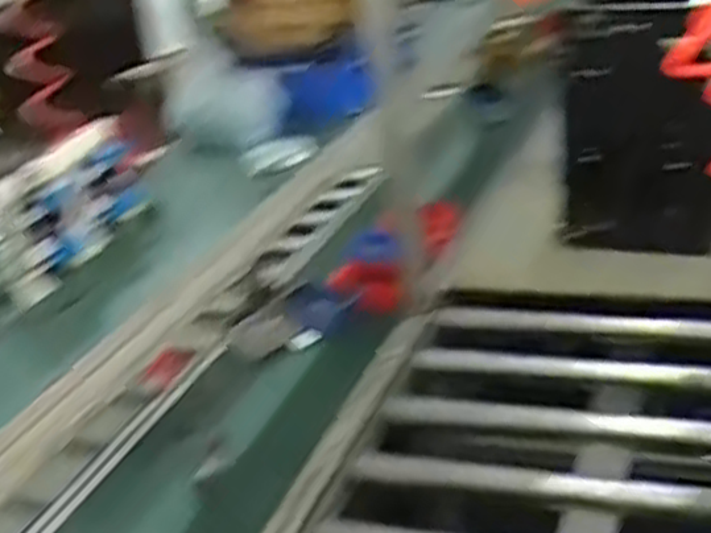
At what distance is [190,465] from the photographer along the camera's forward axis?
4.603 feet

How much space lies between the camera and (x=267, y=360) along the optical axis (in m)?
1.726

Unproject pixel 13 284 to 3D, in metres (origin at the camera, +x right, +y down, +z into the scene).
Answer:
(-0.375, 0.020, 1.046)

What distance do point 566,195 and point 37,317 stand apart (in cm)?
116.3

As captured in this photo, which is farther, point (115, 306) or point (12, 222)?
point (115, 306)

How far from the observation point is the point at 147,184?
1515 millimetres

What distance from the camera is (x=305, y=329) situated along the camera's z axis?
1694mm

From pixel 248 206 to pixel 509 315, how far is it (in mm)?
569

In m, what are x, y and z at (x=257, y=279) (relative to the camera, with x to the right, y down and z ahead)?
(-0.207, 0.027, 1.999)

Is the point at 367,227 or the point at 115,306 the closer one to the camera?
the point at 115,306

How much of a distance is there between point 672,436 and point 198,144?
2.814 ft

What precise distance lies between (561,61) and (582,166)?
0.225 metres

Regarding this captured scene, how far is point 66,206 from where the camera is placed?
112.8 cm

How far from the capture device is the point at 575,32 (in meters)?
1.836

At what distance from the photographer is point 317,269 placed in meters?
1.815

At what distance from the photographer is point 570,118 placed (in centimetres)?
176.6

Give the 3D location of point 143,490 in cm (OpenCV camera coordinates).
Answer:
(-30.6, 32.3, 136.6)

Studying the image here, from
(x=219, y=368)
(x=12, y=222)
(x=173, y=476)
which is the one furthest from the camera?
(x=219, y=368)

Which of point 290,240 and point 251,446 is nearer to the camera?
point 251,446

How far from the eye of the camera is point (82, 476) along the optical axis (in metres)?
1.544

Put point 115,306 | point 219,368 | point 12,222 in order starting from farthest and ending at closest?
point 219,368, point 115,306, point 12,222

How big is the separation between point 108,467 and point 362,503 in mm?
410

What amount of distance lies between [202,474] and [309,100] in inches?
23.09
